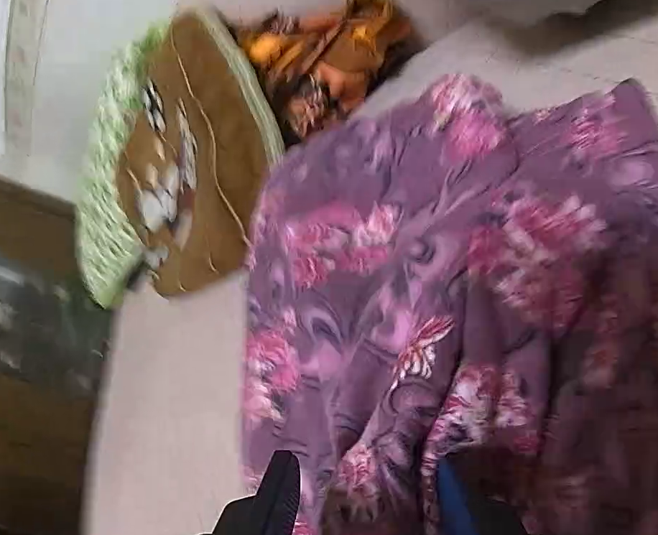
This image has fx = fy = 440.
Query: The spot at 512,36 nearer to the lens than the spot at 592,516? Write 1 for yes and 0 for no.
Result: 0
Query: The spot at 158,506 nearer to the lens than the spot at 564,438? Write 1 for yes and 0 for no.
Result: 0
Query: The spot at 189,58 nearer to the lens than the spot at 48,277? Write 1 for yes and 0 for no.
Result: 1
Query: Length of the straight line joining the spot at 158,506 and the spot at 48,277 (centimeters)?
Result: 108.3 cm
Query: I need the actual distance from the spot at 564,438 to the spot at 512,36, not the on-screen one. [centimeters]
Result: 24.1 cm
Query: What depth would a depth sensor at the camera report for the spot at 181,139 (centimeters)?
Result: 47.6 cm
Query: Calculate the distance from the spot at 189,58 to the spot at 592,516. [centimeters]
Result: 48.0 cm
